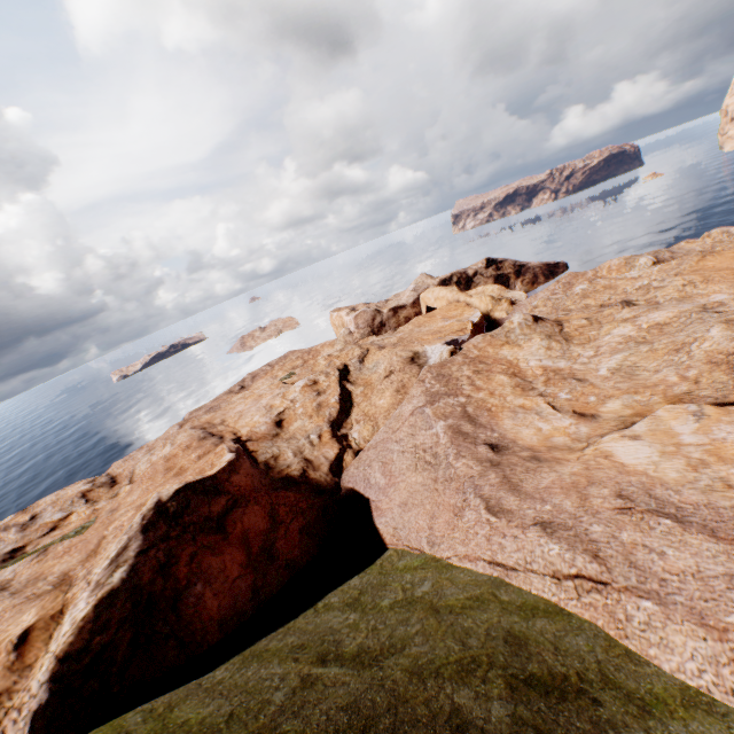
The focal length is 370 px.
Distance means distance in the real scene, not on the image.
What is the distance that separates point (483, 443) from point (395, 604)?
443 inches

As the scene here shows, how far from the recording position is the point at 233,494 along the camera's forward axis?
70.6ft

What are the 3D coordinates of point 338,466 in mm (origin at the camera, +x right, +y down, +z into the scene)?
(-2439, 8612, 31859)

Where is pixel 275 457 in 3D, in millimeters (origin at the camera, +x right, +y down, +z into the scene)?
(-8330, 8226, 33531)

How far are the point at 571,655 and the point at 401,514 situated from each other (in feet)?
40.1

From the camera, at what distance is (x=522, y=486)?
61.9 ft

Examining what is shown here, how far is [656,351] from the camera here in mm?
25656

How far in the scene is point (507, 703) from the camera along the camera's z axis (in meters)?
10.1

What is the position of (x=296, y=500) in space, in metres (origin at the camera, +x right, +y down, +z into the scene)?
(-4.77, 9.04, 24.84)

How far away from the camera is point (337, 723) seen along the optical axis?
31.4 feet

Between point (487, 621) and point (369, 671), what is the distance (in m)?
4.85

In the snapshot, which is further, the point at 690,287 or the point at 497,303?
the point at 497,303

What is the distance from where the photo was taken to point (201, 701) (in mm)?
10969

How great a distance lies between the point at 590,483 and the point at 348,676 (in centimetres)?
1337

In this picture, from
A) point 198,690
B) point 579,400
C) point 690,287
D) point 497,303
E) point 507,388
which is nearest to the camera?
point 198,690

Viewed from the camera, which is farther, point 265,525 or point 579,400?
point 579,400

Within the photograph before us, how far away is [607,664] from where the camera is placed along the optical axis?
37.6 ft

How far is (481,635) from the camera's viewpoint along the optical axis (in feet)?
42.2

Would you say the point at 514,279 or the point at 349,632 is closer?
the point at 349,632

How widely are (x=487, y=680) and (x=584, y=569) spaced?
5.85 metres

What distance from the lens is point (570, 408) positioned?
24.7 metres

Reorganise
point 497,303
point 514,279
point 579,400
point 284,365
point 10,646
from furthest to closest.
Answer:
point 514,279
point 284,365
point 497,303
point 579,400
point 10,646

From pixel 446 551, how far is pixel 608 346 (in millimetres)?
21881
